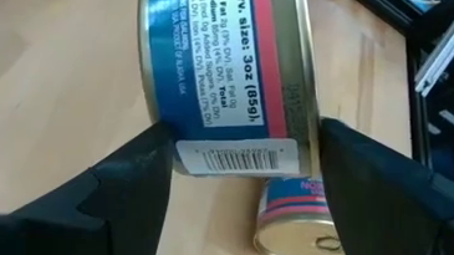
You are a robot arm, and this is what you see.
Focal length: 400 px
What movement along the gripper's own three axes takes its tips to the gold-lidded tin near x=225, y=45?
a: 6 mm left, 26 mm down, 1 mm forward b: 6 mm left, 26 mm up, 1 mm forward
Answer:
b
